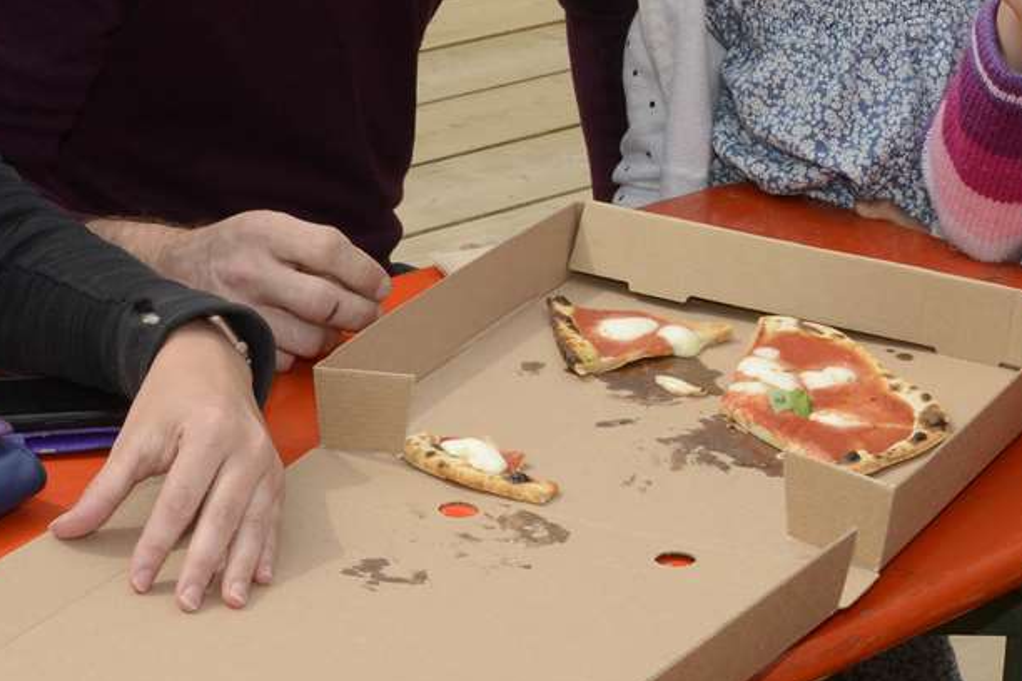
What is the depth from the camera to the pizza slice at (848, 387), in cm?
202.5
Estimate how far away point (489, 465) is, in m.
1.88
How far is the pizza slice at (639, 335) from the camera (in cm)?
214.6
